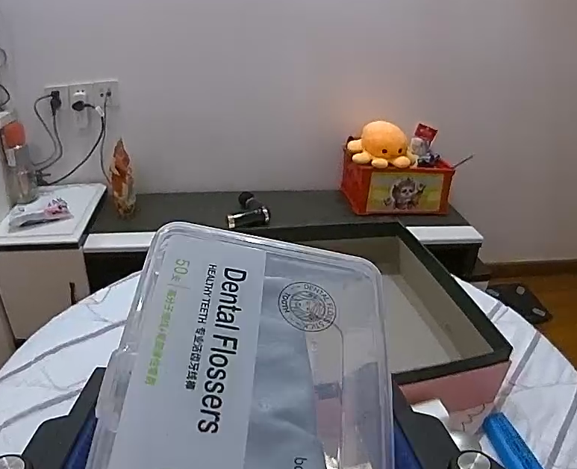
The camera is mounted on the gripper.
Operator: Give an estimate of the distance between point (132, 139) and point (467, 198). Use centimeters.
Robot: Measured point to point, point (132, 139) and point (467, 198) are 125.6 cm apart.
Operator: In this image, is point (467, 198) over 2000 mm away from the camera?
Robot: No
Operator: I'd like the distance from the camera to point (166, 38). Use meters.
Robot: Point (166, 38) sits 1.292 m from the camera.
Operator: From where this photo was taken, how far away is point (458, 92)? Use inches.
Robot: Point (458, 92) sits 59.8 in from the camera.
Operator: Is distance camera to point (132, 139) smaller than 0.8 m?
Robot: No
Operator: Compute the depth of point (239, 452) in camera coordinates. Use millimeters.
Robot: Point (239, 452) lies at roughly 78 mm from the camera.
